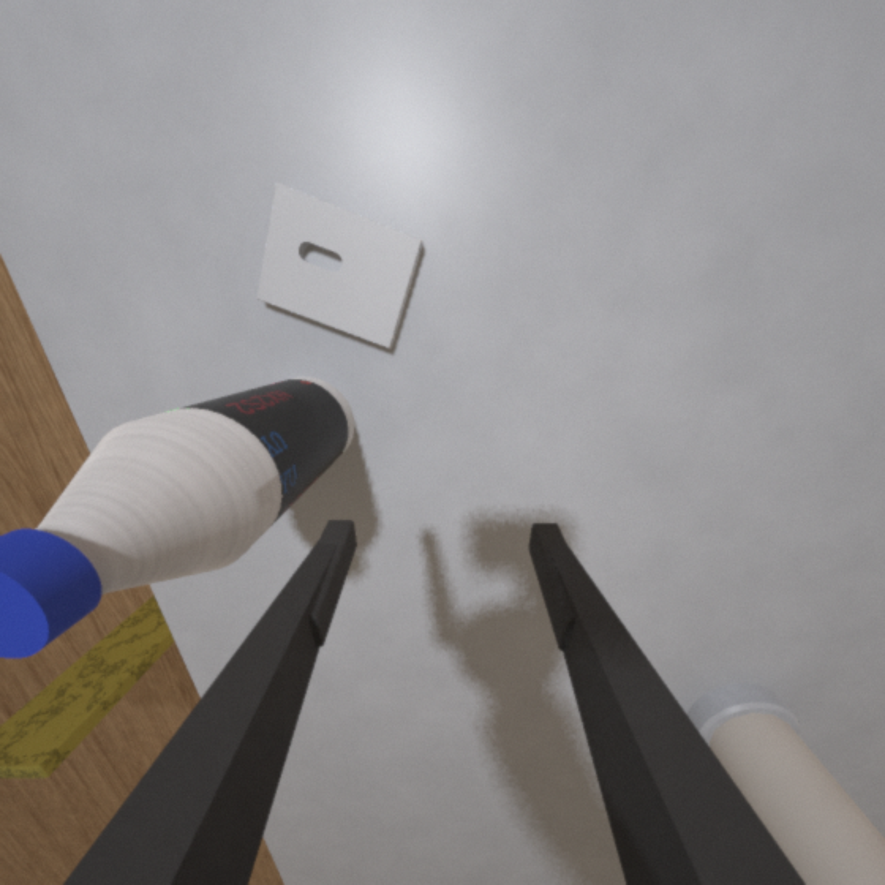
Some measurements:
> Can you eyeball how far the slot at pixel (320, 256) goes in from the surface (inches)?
About 0.3 in
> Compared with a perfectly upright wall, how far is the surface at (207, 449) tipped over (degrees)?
About 30°
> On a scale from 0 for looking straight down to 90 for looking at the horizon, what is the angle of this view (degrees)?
About 18°
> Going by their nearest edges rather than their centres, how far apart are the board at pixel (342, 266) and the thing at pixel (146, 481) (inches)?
About 1.6 in
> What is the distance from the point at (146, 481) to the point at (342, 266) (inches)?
About 6.6 in
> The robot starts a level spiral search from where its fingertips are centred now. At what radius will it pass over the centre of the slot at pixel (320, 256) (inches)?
About 5.8 in
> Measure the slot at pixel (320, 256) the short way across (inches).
About 0.5 in
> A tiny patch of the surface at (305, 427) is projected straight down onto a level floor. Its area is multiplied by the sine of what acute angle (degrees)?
About 0°
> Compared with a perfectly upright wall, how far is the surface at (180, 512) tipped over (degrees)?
About 30°
